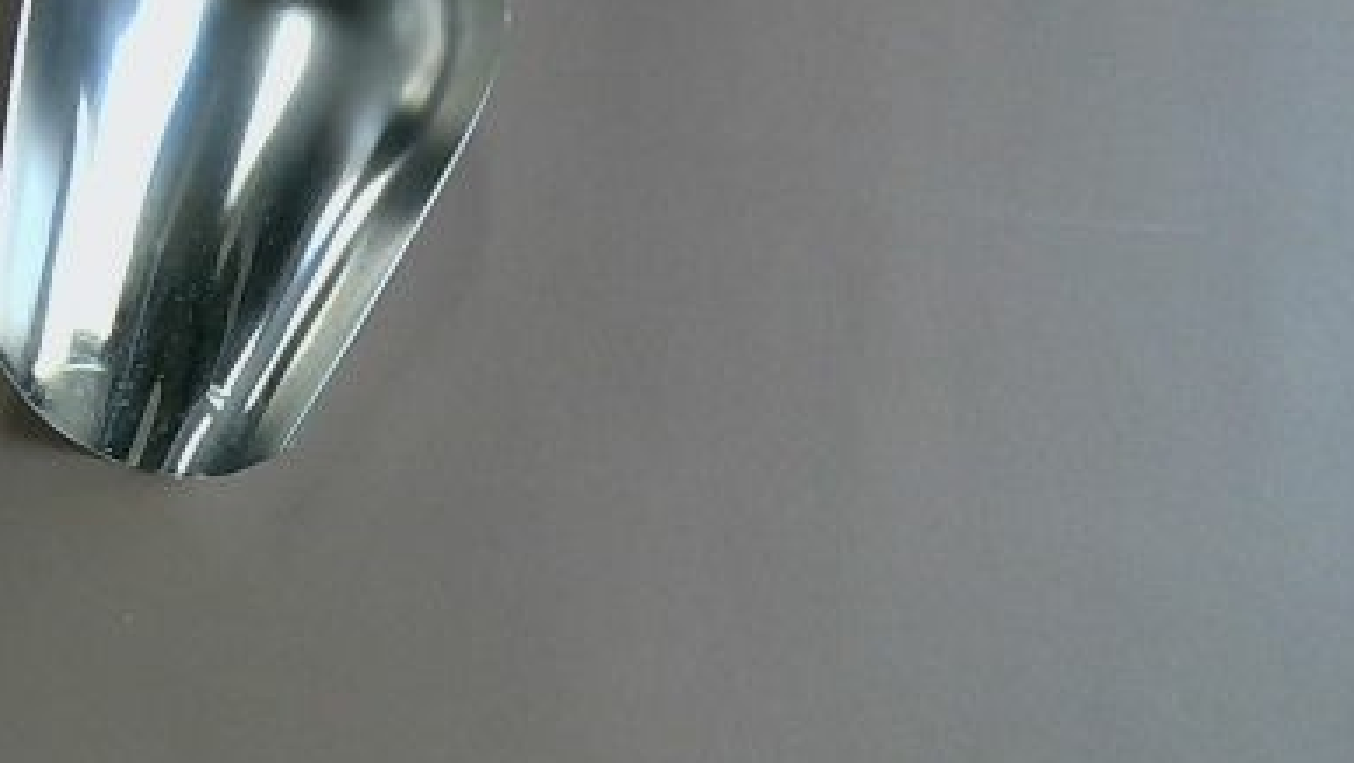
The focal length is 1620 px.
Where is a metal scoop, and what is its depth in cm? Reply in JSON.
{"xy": [260, 36], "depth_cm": 35.0}
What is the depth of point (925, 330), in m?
0.382
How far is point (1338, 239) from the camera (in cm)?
39.5
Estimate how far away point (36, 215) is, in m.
0.339
